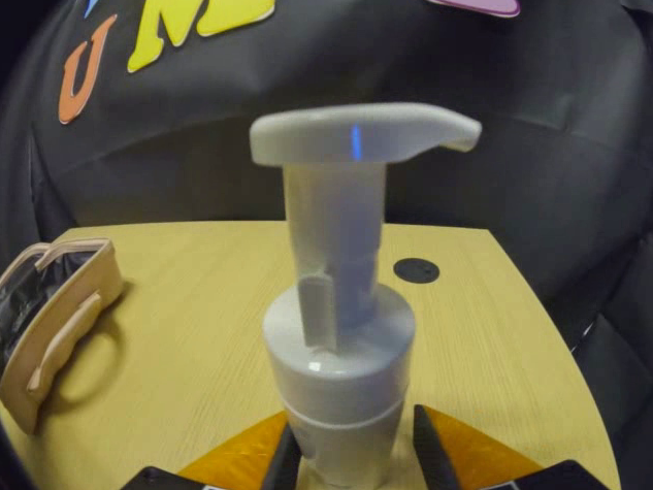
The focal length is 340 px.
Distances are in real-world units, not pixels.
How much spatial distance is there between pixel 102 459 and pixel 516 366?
0.379 meters

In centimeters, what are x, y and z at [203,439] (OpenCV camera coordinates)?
(-9.9, 16.4, 20.7)

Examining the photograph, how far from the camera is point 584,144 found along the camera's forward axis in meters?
0.458

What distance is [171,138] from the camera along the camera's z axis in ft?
1.980

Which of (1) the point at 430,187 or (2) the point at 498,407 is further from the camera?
(1) the point at 430,187

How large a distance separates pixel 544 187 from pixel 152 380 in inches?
26.51

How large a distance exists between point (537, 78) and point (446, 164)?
0.250m

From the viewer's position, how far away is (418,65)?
0.465 m

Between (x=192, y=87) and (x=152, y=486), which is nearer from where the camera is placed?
(x=152, y=486)

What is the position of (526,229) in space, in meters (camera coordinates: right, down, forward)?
(0.378, -0.047, 0.569)

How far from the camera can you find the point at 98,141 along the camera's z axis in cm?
62.3

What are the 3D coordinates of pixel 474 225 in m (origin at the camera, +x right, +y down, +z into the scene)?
(0.270, -0.048, 0.585)

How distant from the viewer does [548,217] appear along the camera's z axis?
0.547 meters

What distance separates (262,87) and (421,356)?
1.736 ft

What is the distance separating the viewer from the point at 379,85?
494 millimetres

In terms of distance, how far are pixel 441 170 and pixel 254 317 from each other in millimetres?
412

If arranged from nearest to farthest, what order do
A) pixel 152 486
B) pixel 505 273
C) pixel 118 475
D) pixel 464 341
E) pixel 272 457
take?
pixel 152 486 → pixel 272 457 → pixel 118 475 → pixel 464 341 → pixel 505 273

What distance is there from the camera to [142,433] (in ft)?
0.682

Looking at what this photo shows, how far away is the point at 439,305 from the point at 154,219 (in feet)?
2.118

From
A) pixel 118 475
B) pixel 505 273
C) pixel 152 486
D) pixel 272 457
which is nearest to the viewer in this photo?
pixel 152 486

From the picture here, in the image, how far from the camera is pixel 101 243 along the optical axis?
383 mm

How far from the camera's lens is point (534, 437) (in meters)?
0.179
